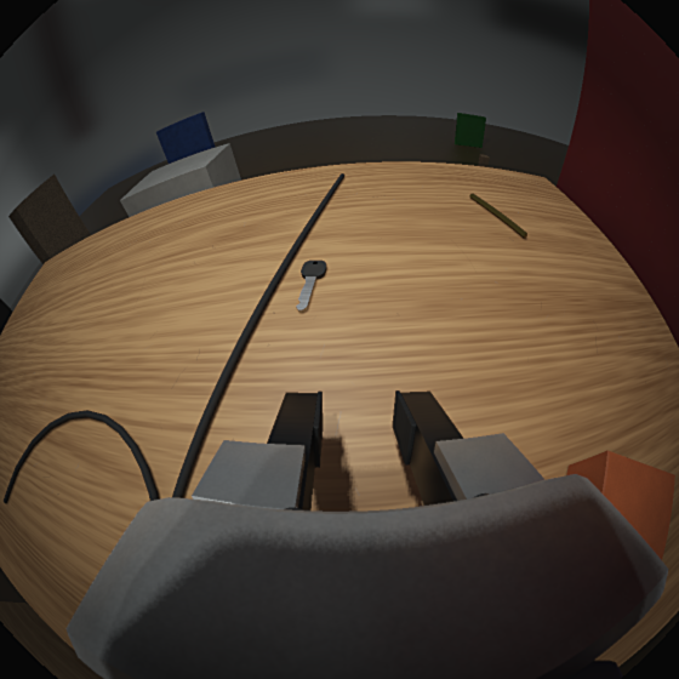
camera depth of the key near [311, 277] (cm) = 20
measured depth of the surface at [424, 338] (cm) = 16
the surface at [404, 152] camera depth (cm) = 200
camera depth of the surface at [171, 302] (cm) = 20
